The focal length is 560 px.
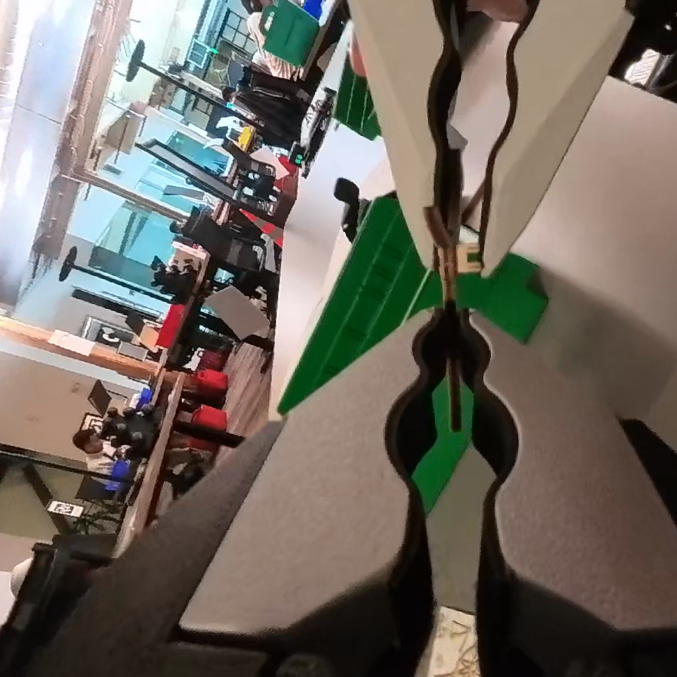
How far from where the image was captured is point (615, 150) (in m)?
0.386

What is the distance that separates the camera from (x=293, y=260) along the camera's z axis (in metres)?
1.498

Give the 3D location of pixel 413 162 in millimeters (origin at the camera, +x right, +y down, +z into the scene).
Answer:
(19, -41, 133)

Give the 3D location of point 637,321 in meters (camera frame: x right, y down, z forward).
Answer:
(0.179, -0.011, 0.306)

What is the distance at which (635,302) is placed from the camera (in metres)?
0.314

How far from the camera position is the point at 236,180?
4.703 m

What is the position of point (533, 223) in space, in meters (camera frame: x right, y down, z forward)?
(0.168, -0.098, 0.460)

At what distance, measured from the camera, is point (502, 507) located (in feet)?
0.248

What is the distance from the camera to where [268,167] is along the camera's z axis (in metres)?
4.656

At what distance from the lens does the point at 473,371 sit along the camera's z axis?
12.4cm

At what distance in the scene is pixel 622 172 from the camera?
0.369m

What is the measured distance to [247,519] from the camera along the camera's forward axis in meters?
0.081
